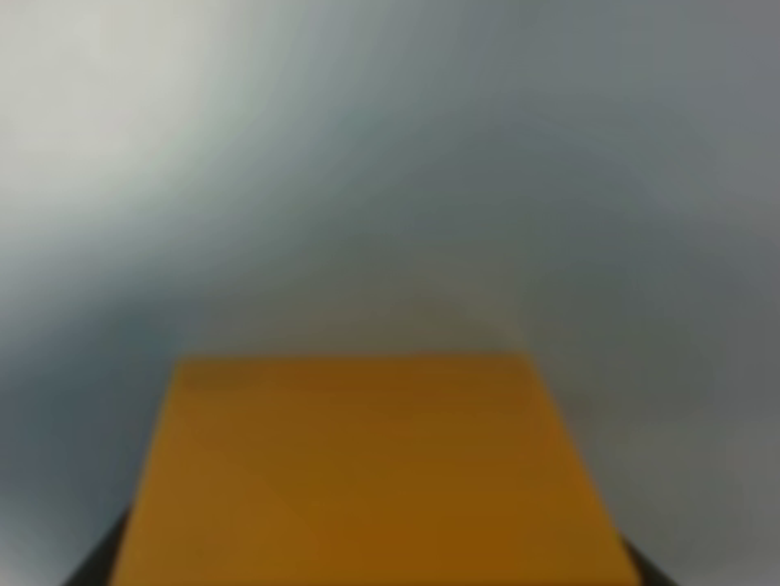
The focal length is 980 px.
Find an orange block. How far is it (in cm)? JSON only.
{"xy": [374, 521], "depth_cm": 8.8}
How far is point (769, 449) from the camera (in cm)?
11.5
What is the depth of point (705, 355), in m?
0.111
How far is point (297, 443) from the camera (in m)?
0.098
